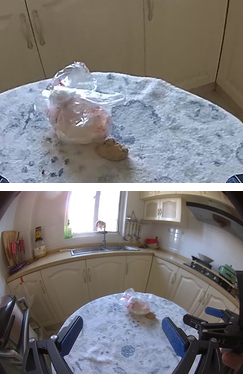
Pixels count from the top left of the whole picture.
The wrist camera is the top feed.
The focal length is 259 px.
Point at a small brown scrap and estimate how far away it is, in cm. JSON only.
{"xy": [112, 150], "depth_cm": 29.3}
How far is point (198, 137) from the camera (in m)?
0.311
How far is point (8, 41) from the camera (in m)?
0.820
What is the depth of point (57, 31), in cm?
85.9
